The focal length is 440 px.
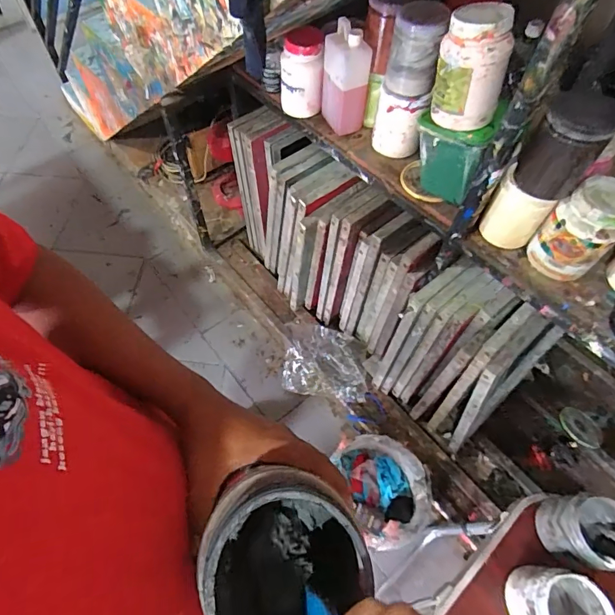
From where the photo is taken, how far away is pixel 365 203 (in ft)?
3.315

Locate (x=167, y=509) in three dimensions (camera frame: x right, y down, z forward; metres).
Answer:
(-0.093, 0.131, 0.293)

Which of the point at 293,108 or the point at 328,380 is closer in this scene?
the point at 293,108

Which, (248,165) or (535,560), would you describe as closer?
(535,560)

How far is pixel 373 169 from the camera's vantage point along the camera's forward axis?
94.8 cm

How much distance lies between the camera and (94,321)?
37.2 centimetres

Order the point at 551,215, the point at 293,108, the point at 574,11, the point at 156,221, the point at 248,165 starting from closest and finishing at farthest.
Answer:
the point at 574,11
the point at 551,215
the point at 293,108
the point at 248,165
the point at 156,221

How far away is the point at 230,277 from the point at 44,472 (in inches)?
54.45

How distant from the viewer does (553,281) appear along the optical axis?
791 mm

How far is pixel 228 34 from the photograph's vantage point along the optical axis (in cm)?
66.4

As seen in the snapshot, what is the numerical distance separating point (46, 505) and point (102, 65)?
145.7 cm

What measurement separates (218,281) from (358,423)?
707mm

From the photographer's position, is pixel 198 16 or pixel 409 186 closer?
pixel 198 16

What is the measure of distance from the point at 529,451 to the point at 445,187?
0.850 metres

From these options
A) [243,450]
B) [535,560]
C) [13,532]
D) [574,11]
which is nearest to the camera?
[13,532]

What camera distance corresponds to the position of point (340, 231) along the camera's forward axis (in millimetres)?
1014

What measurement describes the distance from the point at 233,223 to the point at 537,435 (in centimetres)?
119.1

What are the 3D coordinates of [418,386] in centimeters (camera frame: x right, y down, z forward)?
(28.8, 20.1, 122.4)

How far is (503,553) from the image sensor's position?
0.678 meters

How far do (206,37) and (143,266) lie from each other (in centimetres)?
111.8

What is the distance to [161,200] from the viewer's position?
1779 mm

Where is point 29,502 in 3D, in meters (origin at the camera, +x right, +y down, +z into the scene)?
(-0.131, 0.091, 0.204)

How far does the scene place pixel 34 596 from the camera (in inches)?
7.61
